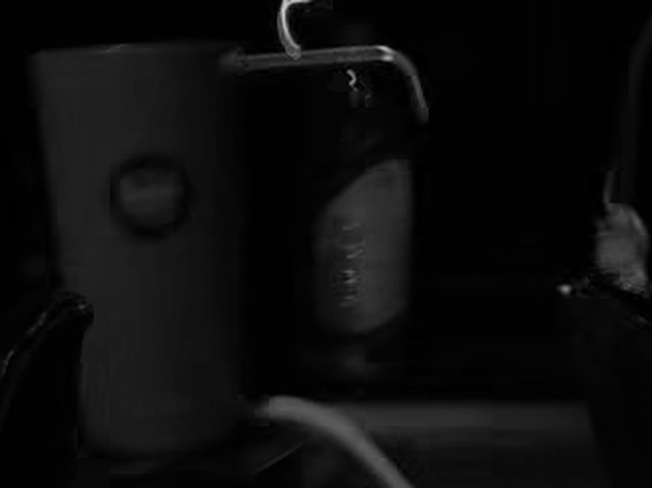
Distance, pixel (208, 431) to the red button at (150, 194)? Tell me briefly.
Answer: Looks like 5.9in.
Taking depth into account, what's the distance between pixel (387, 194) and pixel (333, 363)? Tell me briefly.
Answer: ~5.4in
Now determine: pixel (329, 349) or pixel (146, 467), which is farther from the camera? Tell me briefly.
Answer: My answer is pixel (329, 349).
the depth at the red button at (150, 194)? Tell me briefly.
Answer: Approximately 17.3in.
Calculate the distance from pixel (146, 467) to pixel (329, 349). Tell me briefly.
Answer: Estimated: 7.9in.
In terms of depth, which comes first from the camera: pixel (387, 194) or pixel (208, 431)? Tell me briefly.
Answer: That would be pixel (208, 431).
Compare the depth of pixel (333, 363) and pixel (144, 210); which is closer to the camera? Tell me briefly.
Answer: Pixel (144, 210), I think.
